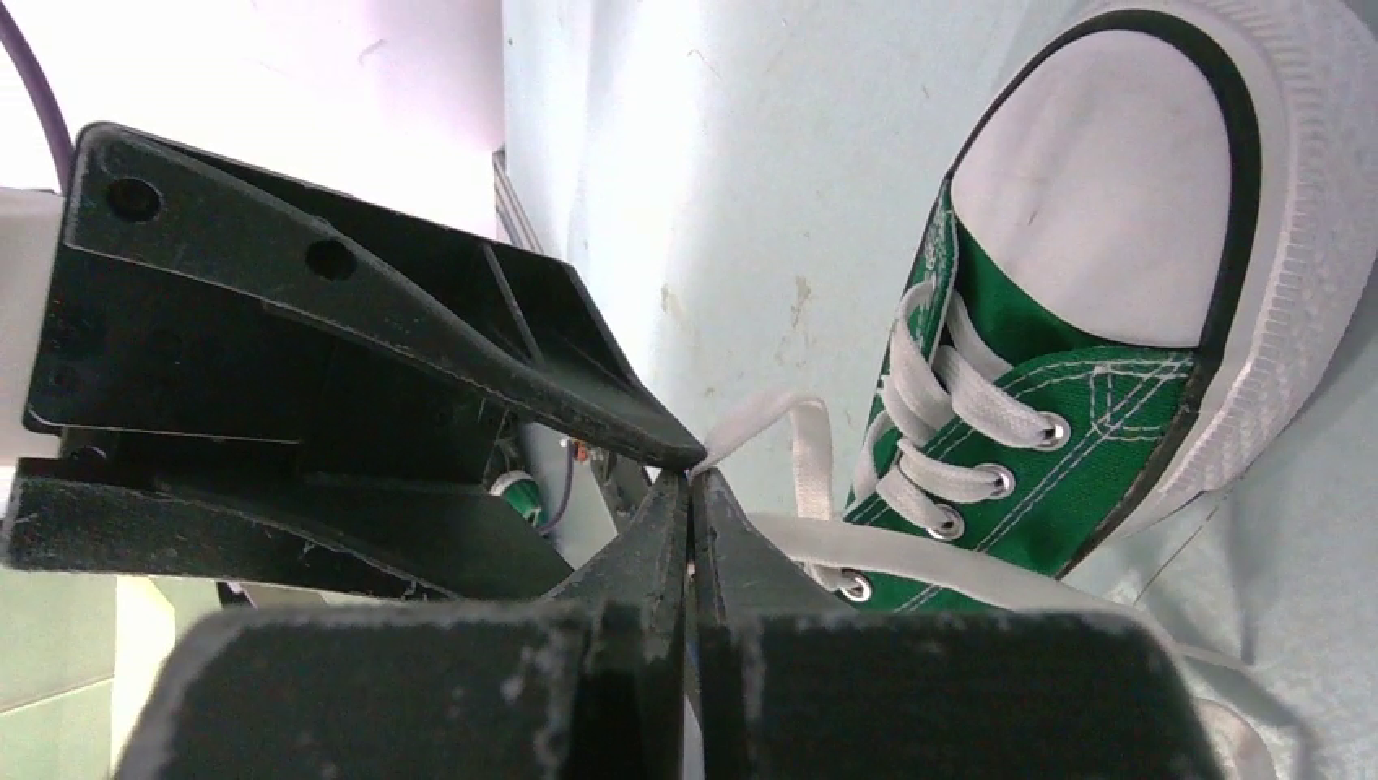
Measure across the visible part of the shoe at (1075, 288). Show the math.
Actual size: about 8.8 cm
Opposite edges: (945, 178), (1262, 447)
Apparent size = sqrt((1262 - 945)^2 + (447 - 178)^2) = 416 px
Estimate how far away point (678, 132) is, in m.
0.37
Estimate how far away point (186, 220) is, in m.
0.13
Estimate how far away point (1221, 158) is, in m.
0.11
